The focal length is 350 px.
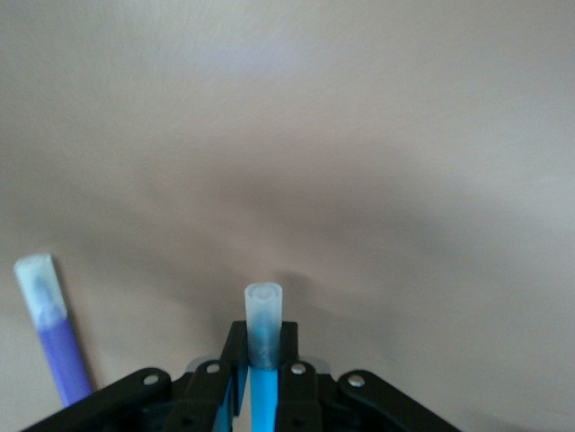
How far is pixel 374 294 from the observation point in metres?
0.188

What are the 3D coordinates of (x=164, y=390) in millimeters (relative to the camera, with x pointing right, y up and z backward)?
(-39, -54, -108)

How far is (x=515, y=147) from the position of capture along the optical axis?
16.2 centimetres

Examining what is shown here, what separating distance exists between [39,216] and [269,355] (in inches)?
5.22

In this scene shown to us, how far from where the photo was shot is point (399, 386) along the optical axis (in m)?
0.210

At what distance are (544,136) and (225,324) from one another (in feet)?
0.609

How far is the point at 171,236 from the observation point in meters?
0.175

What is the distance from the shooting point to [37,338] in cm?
19.6

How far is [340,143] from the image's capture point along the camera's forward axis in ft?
0.527

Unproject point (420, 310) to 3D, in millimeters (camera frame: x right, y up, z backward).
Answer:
(73, -51, -192)

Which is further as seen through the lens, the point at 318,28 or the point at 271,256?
the point at 271,256

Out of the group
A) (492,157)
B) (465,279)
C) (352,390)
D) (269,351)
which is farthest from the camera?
(465,279)

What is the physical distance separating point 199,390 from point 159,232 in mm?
91

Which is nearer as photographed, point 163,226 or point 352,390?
point 352,390

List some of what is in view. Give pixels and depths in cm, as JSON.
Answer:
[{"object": "blue marker", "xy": [265, 317], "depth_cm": 14.3}]

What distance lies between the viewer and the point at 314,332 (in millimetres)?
196

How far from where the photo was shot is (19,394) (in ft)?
0.686

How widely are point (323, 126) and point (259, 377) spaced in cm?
11.3
